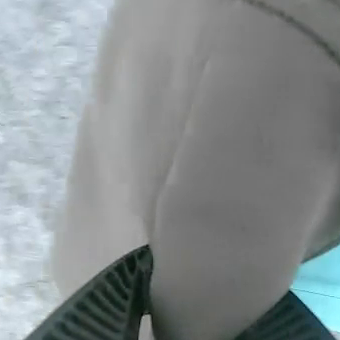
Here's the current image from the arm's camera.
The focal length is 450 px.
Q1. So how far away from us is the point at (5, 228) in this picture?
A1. The depth is 232 millimeters.

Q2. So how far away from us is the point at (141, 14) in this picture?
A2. The depth is 188 millimeters.

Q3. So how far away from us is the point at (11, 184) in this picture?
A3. The depth is 228 millimeters.

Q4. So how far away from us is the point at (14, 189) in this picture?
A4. The depth is 228 millimeters.

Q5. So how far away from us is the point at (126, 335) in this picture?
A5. The depth is 96 millimeters.

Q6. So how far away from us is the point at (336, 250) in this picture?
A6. The depth is 207 millimeters.

